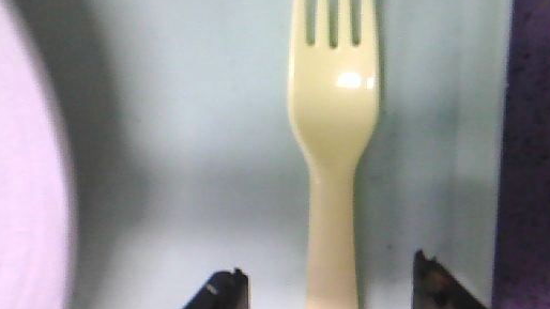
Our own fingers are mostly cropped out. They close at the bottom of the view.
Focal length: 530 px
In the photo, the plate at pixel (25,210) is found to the left of the gripper.
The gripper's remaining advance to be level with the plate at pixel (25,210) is 0.045 m.
